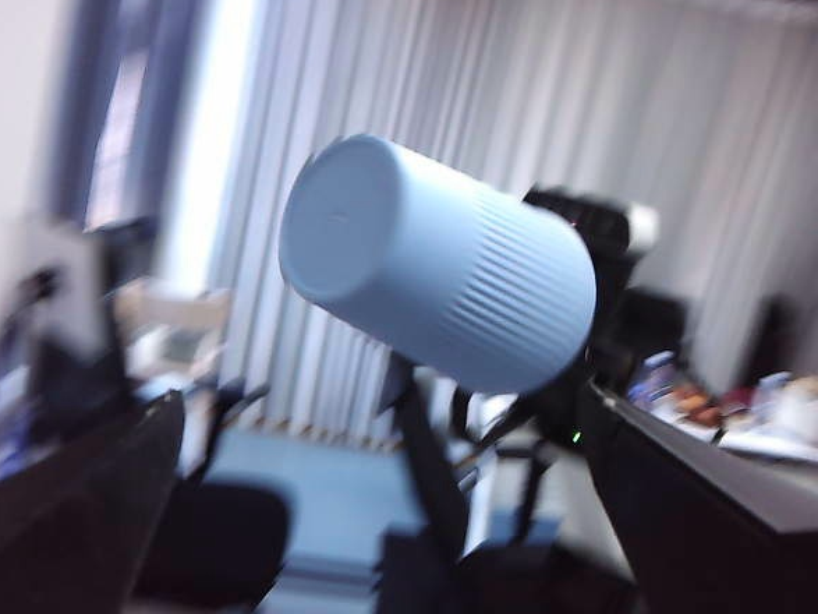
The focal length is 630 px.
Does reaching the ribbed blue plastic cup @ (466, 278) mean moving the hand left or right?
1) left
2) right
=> 2
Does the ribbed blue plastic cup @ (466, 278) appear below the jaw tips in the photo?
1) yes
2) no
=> 2
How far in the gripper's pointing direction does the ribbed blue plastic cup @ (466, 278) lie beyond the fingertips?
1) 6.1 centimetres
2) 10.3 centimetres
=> 2
